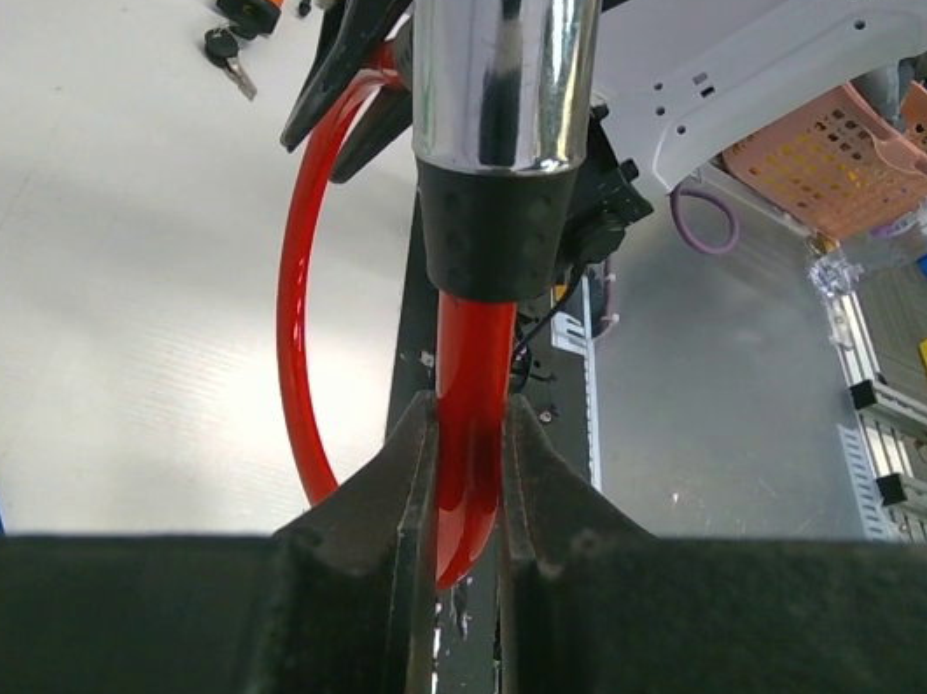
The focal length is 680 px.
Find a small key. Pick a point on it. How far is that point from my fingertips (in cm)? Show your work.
Where the fingertips would meet: pixel (468, 403), depth ≈ 14.9 cm
Small key: pixel (223, 48), depth ≈ 49.6 cm
Forward = object depth − fingertip depth = 49.6 − 14.9 = 34.7 cm
Right of the fingertips ≈ -18.9 cm
Down from the fingertips ≈ -21.8 cm
Distance = √(forward² + right² + down²) = √(34.7² + (-18.9)² + (-21.8)²) = 45.1 cm
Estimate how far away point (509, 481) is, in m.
0.094
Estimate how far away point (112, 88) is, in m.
0.447
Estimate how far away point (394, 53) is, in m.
0.190
